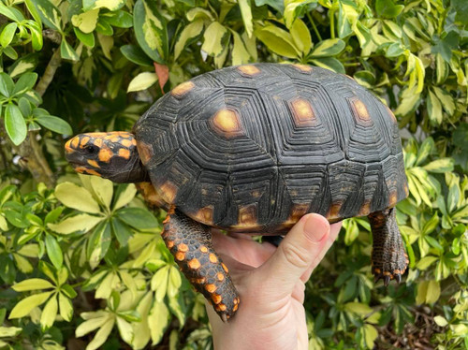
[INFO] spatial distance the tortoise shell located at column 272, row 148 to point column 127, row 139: 10.1 cm
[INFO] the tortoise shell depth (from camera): 45.3 cm
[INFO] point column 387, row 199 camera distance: 49.6 cm
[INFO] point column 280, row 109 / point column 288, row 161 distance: 3.5 cm
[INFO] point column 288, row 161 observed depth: 45.4 cm
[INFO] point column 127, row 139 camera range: 47.6 cm
